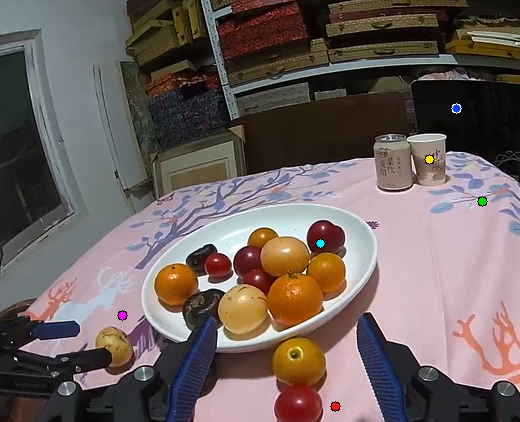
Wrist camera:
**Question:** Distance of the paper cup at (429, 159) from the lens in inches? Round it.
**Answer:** 16in

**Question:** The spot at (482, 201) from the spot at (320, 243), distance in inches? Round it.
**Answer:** 11in

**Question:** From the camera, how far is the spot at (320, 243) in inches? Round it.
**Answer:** 11in

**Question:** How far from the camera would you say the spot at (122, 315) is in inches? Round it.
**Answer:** 12in

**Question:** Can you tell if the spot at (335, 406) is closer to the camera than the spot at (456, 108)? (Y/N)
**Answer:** Y

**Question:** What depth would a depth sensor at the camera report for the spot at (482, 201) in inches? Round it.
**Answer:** 13in

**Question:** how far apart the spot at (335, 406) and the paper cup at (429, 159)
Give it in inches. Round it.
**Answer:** 16in

